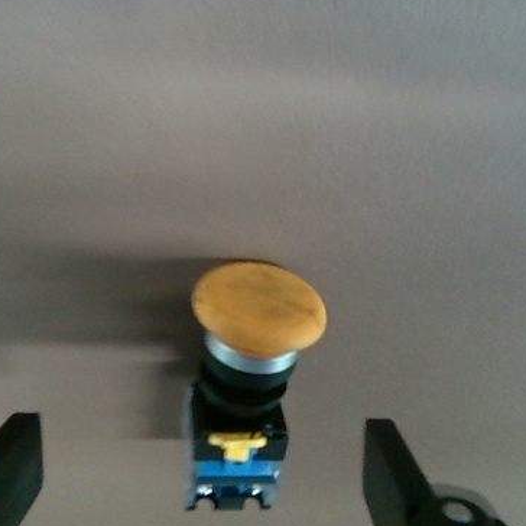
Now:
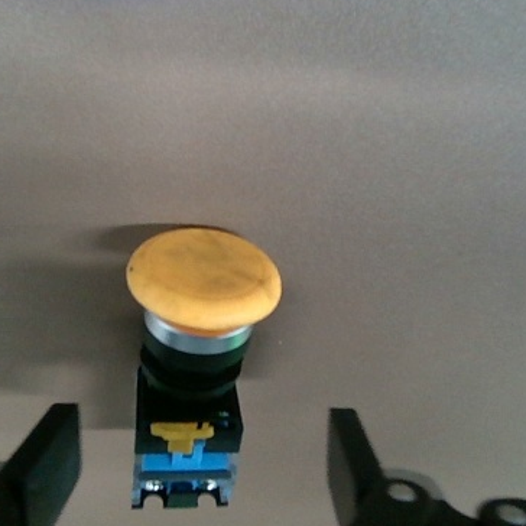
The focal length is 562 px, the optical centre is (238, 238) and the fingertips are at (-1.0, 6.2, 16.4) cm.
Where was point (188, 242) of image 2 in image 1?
[244, 275]
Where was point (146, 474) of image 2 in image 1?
[201, 479]
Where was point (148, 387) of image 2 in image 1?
[205, 401]
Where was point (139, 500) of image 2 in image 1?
[192, 503]
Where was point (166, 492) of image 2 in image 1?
[216, 495]
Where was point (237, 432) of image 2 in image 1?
[283, 442]
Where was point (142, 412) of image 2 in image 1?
[200, 423]
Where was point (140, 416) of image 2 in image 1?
[199, 427]
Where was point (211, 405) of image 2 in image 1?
[261, 418]
